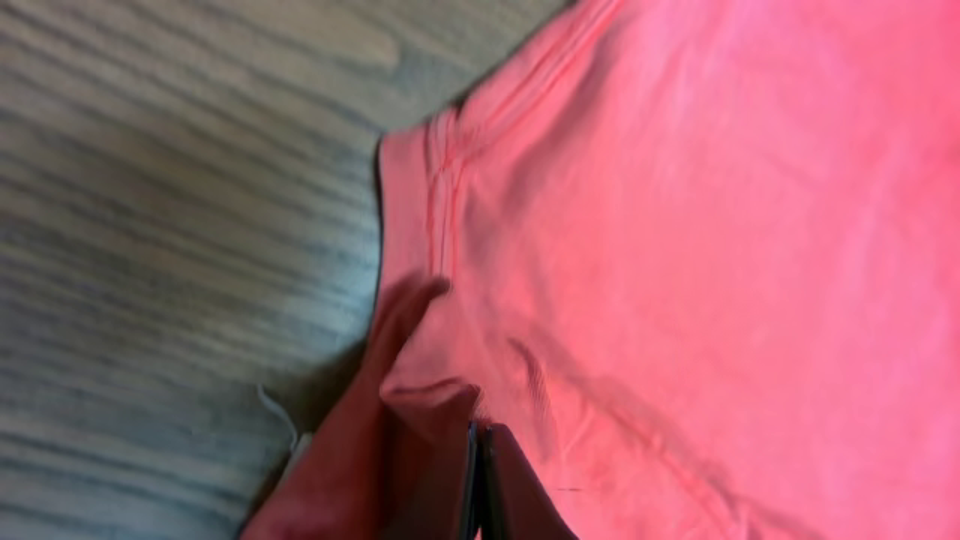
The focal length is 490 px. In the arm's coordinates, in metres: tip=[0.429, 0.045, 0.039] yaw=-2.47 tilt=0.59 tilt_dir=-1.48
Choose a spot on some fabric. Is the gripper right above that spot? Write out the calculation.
Fabric: at (671, 278)
Going straight down, the gripper lands at: (424, 395)
Error right in the image ≈ 0.089 m
Error up in the image ≈ 0.034 m
Image right, in the arm's axes = (cos(yaw), sin(yaw)) = (cos(-2.47), sin(-2.47)) = (-0.783, -0.622)
Image up, in the arm's axes = (-sin(yaw), cos(yaw)) = (0.622, -0.783)
Move = error right · image right + error up · image up = 0.089 · (-0.783, -0.622) + 0.034 · (0.622, -0.783) = (-0.049, -0.082) m
Goal = tip + move = (0.429, 0.045) + (-0.049, -0.082) = (0.380, -0.037) m
Length of the move = √((-0.049)² + (-0.082)²) = 0.096 m
Lined up (within 0.02 m)? 0.096 ≥ 0.02, so no
